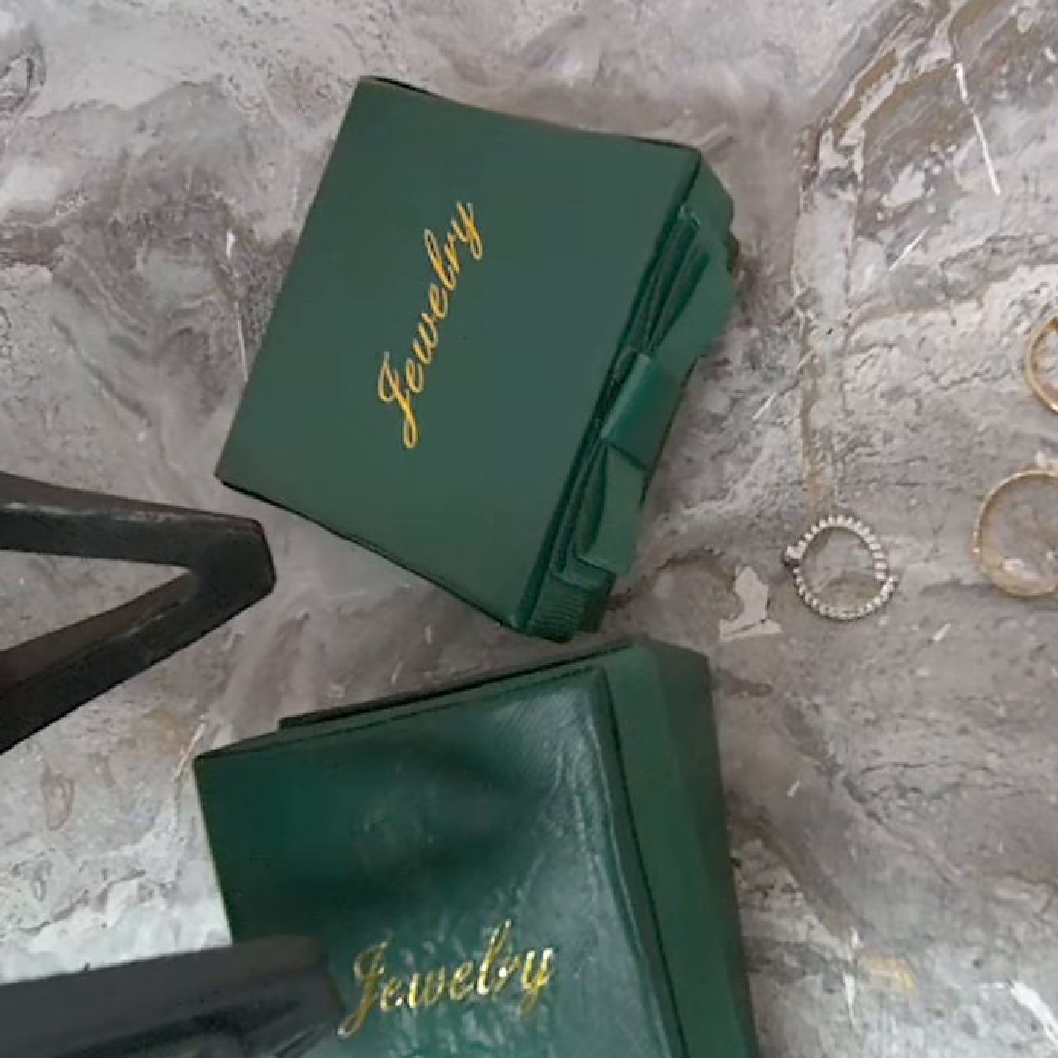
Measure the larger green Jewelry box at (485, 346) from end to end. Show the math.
Actual size ≈ 8.2 cm
Opposite edges: (401, 563), (571, 128)
Apparent size = √((571 − 401)² + (563 − 128)²) = 467 px
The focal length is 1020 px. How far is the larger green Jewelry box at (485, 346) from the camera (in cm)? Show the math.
Distance = focal length × actual size / apparent size = 1020 × 8.2 / 467 = 17.9 cm
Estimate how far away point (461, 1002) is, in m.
0.165
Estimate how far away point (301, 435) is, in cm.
20.7
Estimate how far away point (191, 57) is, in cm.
29.4
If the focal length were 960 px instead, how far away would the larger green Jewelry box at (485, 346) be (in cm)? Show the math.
Distance = focal length × actual size / apparent size = 960 × 8.2 / 467 = 16.9 cm
